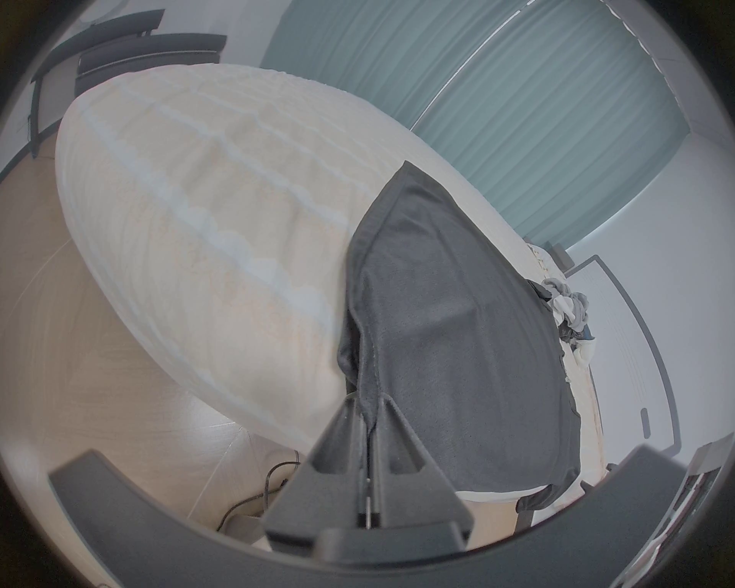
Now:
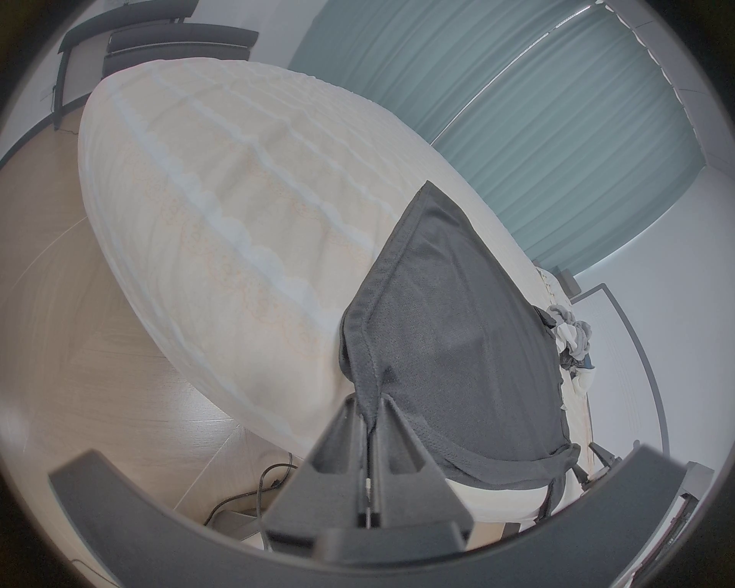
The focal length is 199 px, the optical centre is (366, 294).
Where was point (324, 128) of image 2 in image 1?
[294, 118]
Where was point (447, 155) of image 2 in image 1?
[428, 139]
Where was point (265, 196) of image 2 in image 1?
[231, 183]
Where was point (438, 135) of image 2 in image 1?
[417, 120]
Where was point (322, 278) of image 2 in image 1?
[293, 256]
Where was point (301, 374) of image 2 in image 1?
[275, 357]
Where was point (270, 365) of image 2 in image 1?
[242, 350]
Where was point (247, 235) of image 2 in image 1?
[214, 221]
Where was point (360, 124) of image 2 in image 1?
[333, 112]
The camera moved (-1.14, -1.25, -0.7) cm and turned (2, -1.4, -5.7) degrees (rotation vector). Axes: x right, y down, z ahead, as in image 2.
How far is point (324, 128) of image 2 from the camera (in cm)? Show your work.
In image 1: (294, 118)
Lens distortion: too large to triangulate
Estimated depth ≈ 24.2 cm
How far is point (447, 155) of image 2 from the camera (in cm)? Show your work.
In image 1: (428, 139)
Lens distortion: too large to triangulate
Estimated depth ≈ 126.5 cm
